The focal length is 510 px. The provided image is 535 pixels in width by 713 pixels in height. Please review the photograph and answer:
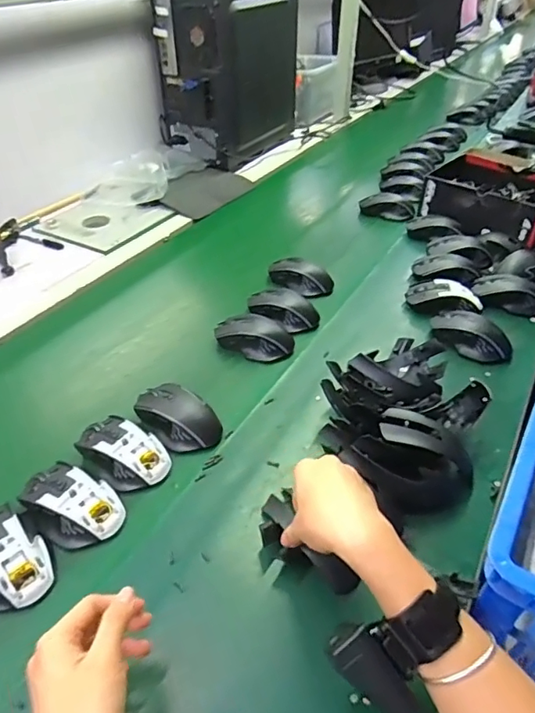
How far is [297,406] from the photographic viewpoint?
26.00 inches

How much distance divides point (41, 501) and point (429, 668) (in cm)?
38.2

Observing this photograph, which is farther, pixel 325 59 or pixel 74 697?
pixel 325 59

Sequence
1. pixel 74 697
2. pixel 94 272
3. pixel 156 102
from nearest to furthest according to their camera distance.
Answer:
pixel 74 697
pixel 94 272
pixel 156 102

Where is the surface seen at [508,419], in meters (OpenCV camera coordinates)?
(0.330, 0.086, 0.700)

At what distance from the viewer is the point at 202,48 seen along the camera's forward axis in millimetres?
1100

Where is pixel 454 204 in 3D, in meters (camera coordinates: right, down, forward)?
(0.367, -0.299, 1.008)

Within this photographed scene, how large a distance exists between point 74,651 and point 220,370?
428 mm

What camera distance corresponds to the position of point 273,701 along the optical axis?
0.40m

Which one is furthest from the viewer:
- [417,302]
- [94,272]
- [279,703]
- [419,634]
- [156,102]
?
[156,102]

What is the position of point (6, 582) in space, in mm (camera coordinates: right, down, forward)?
(-236, 205, 464)

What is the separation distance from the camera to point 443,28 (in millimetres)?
2256

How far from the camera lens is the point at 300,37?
6.014 ft

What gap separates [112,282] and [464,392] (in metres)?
0.60

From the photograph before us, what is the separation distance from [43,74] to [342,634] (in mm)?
1181

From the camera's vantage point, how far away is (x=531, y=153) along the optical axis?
1332 millimetres

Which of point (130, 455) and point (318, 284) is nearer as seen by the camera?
point (130, 455)

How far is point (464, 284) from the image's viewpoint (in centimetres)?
81.8

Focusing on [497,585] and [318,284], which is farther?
[318,284]

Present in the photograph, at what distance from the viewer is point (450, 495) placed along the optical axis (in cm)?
54.0

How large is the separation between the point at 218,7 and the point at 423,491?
1.02 meters

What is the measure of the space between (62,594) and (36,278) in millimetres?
582

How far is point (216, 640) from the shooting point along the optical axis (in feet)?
1.45
